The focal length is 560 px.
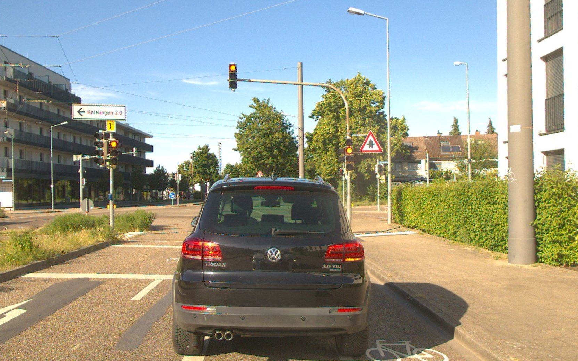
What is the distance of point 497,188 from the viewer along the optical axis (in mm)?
12565

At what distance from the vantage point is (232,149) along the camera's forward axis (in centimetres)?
6975

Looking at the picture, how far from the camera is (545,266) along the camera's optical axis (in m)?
10.3

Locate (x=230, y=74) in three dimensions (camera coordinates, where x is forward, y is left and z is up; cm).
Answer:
(1935, 200, 347)

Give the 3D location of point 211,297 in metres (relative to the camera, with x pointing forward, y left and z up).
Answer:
(4.63, 0.64, -0.93)

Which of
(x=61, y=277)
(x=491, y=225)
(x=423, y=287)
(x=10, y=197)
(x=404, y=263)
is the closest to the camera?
(x=423, y=287)

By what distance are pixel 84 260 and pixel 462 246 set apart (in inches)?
359

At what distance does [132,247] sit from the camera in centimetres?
1524

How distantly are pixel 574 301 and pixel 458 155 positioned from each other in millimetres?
67254

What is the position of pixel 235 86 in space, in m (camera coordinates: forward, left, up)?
(19.42, 1.87, 3.11)

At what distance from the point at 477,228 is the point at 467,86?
64.4 ft

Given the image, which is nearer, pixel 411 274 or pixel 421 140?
pixel 411 274

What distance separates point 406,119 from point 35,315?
47.4 m

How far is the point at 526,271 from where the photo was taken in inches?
383

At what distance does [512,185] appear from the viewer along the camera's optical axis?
36.0 feet

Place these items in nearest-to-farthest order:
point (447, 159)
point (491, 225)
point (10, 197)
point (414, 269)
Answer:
point (414, 269), point (491, 225), point (10, 197), point (447, 159)

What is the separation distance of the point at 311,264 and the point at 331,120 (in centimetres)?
4566

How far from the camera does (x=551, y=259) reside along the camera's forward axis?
35.3 feet

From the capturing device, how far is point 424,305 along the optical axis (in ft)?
24.7

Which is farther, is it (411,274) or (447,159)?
(447,159)

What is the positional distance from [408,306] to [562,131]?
37.5ft

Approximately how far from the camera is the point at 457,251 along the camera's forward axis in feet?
43.1

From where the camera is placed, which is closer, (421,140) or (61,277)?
(61,277)
